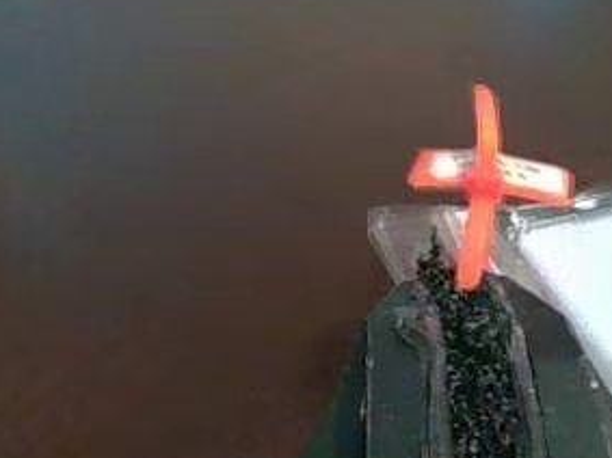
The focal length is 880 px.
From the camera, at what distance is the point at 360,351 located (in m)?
0.087

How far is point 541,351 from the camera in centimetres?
8.4

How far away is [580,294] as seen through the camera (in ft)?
0.429

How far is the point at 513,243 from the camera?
13.9 centimetres
